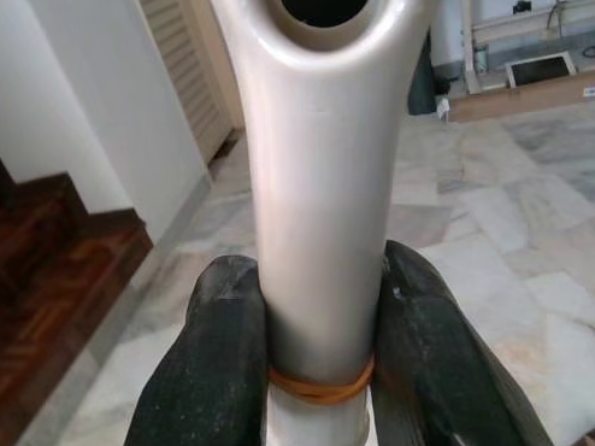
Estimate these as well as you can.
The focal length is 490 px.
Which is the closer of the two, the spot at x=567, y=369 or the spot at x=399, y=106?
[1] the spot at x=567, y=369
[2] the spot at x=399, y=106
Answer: 2
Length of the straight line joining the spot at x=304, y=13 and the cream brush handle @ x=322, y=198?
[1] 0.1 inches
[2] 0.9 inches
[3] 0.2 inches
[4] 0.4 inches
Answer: 2
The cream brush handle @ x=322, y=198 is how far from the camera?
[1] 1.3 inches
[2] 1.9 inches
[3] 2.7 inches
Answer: 3
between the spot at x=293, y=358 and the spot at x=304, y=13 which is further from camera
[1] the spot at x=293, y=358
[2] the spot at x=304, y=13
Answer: 1
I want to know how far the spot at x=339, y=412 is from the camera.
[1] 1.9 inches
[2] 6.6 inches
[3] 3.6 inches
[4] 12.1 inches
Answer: 3
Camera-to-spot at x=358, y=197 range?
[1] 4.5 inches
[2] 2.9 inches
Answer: 2
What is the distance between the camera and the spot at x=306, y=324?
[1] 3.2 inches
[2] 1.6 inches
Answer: 1
